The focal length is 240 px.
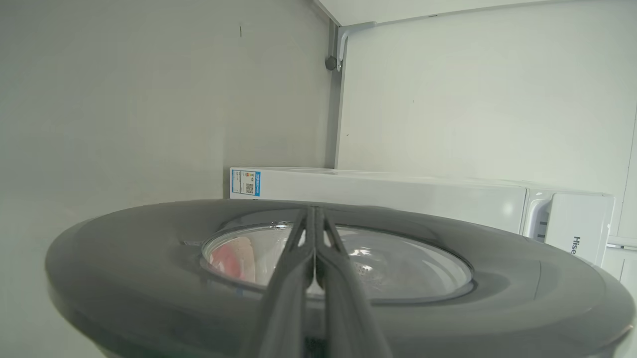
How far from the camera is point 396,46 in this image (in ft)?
3.410

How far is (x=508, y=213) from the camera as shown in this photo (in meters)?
0.414

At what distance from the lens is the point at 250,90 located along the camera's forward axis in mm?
778

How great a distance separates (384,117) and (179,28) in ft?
2.697

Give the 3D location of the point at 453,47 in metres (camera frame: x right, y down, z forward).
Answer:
(0.523, -0.565, 0.940)

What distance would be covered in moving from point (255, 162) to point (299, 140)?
300 mm

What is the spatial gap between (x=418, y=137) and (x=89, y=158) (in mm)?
1044

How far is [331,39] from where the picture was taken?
1206 millimetres

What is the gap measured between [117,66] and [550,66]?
124.9 cm

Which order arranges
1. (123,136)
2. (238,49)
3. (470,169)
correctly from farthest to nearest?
(470,169), (238,49), (123,136)

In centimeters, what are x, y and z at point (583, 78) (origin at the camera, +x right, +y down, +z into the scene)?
(87.6, -37.7, 76.4)

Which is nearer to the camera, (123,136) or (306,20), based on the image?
(123,136)

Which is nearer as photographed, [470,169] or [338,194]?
[338,194]

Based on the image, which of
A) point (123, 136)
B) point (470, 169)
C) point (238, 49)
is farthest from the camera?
point (470, 169)

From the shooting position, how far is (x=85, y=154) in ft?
1.368

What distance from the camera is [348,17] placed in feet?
3.442

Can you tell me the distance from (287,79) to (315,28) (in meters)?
0.360

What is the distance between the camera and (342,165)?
3.812ft

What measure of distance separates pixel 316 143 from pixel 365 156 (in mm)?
245

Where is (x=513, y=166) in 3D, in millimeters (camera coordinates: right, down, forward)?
(711, -90, 882)

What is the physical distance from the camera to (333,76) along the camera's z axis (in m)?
1.267

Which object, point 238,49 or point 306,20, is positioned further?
point 306,20

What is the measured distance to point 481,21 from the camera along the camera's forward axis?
885 mm
